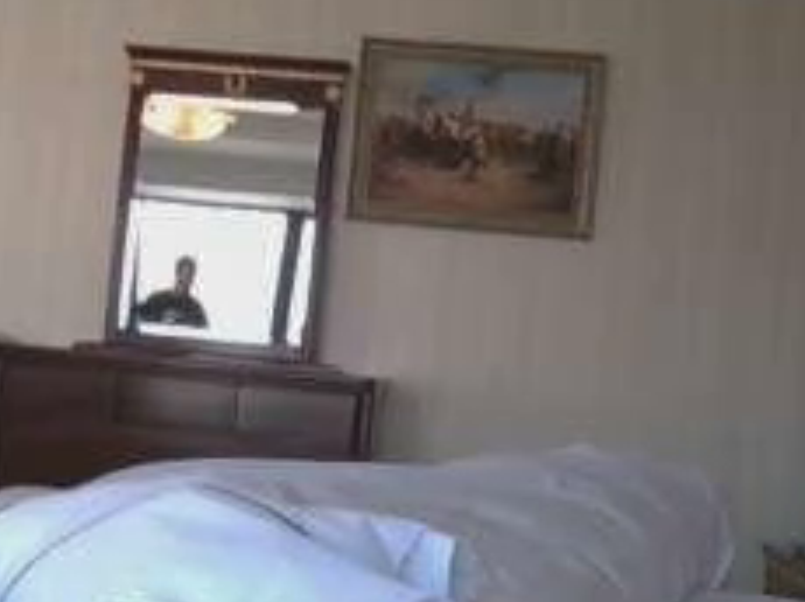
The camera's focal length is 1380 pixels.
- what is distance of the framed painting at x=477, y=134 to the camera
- 178.2 inches, roughly.
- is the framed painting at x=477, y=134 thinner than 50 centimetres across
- Nope
